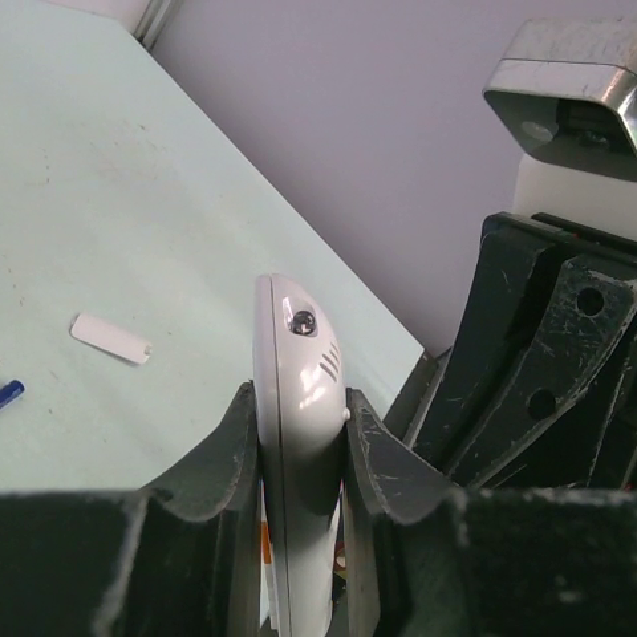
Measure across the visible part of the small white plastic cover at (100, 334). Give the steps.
Physical size ≈ 6.1 cm
Opposite edges: (74, 323), (148, 354)
Size in the image = sqrt((148 - 74)^2 + (354 - 323)^2) = 80 px
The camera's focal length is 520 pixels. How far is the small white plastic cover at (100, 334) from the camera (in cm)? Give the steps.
Distance from the camera = focal length * physical size / size in the image = 520 * 6.1 / 80 = 39.6 cm
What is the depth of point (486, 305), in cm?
17.0
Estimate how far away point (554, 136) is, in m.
0.146
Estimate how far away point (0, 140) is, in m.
0.468
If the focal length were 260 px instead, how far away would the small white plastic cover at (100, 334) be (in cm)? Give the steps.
Distance from the camera = focal length * physical size / size in the image = 260 * 6.1 / 80 = 19.8 cm
